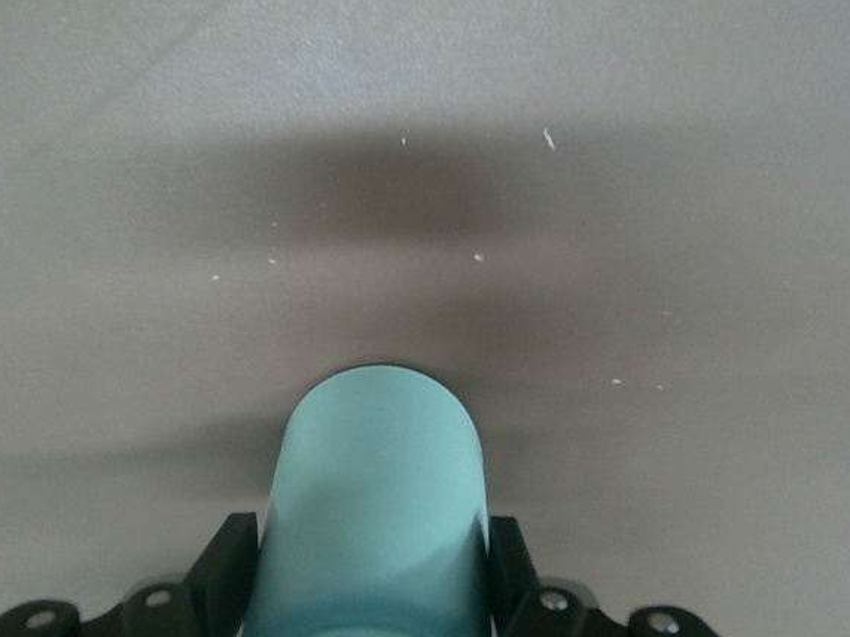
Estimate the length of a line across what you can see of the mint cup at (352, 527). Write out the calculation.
True size: about 5.5 cm
Opposite edges: (265, 527), (486, 527)
Apparent size = 486 - 265 = 221 px
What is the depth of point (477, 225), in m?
0.168
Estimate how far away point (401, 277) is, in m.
0.173
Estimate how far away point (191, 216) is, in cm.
16.5
